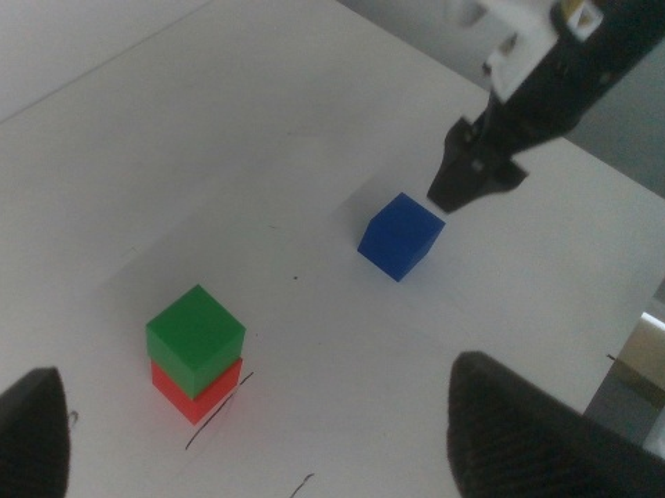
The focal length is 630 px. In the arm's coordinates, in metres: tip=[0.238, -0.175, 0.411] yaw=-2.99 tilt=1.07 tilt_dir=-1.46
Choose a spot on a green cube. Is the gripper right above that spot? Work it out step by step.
Green cube: at (193, 334)
Where the gripper would land: below the image
Gap right in the image ≈ -0.022 m
Gap up in the image ≈ 0.173 m
Image right, in the arm's axes = (cos(yaw), sin(yaw)) = (cos(-2.99), sin(-2.99)) = (-0.989, -0.151)
Image up, in the arm's axes = (-sin(yaw), cos(yaw)) = (0.151, -0.989)
Move = gap right × image right + gap up × image up = -0.022 × (-0.989, -0.151) + 0.173 × (0.151, -0.989) = (0.048, -0.168) m
New position = tip + move = (0.238, -0.175) + (0.048, -0.168) = (0.286, -0.343) m
Length of the move = √(0.048² + (-0.168)²) = 0.175 m
Lined up (within 0.02 m)? 0.175 ≥ 0.02, so no
